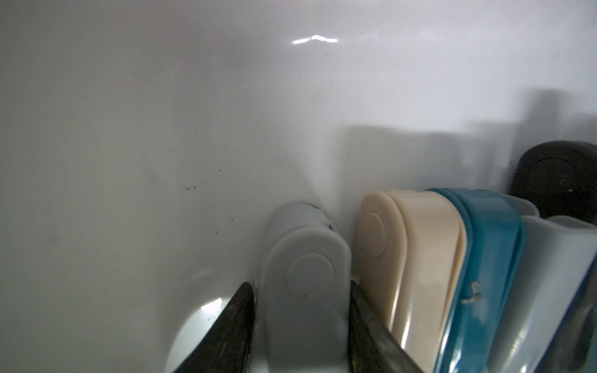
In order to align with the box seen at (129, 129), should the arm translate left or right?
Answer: Hmm, left.
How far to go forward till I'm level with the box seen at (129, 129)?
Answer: I'd say 10 millimeters.
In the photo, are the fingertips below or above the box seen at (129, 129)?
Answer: In the photo, the fingertips are below the box seen at (129, 129).
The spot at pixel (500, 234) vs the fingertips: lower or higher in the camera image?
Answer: The spot at pixel (500, 234) is higher in the camera image.
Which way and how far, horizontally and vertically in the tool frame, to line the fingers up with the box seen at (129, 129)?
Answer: The gripper should go 59 millimeters left and 69 millimeters up.
